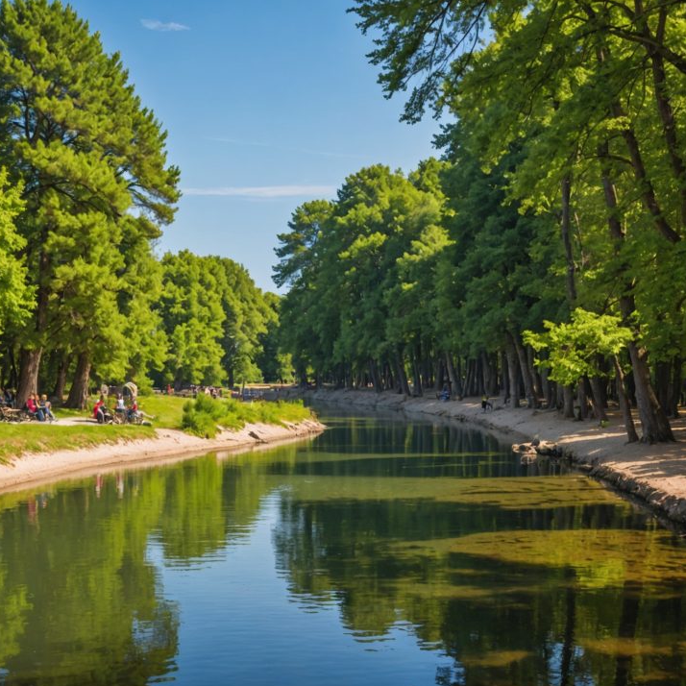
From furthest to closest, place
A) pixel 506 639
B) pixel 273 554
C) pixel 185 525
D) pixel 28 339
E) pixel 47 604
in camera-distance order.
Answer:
pixel 28 339
pixel 185 525
pixel 273 554
pixel 47 604
pixel 506 639

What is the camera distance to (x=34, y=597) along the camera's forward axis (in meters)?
15.8

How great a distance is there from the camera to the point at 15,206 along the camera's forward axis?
3397 centimetres

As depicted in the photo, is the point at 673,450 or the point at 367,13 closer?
the point at 367,13

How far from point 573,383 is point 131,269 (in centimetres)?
2385

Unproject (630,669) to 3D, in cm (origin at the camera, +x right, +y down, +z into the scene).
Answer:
(367, 416, 1170)

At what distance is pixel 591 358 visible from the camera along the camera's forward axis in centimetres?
4057

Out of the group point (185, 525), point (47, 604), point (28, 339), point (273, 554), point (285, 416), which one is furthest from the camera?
point (285, 416)

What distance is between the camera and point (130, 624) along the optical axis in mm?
14211

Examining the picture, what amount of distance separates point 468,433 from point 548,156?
34904 millimetres

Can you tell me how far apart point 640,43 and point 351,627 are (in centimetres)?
1305

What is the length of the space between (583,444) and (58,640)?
26.5m

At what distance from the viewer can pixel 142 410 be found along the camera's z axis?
50427 millimetres

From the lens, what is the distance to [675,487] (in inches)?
932

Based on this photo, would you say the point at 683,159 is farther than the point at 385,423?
No

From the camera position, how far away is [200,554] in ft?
64.4

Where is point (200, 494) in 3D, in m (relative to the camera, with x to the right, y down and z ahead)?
(-4.42, 4.68, 28.40)

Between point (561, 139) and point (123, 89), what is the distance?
37.2 meters

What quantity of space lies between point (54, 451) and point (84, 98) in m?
20.5

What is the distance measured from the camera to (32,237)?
42944mm

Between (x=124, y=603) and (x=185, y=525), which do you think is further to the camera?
(x=185, y=525)

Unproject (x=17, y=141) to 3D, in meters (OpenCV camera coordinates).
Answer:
(-15.46, -9.57, 43.54)

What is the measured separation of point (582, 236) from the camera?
39789mm
